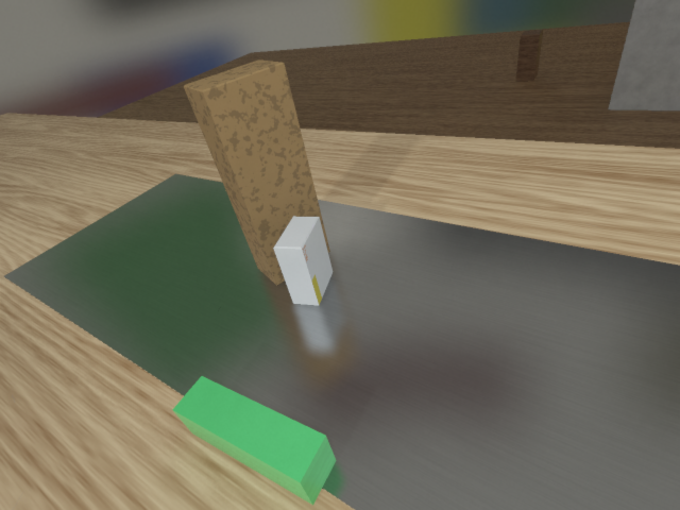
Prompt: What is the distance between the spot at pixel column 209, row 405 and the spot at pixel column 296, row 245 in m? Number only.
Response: 0.097

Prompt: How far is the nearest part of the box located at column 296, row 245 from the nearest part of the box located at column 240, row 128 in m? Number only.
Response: 0.006

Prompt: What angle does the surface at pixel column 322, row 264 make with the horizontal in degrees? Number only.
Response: 90

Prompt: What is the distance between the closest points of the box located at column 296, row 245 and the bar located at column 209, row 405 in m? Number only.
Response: 0.077

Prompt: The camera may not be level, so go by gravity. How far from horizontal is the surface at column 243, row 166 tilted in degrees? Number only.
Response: 90

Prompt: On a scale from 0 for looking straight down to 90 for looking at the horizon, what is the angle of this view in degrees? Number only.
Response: 52

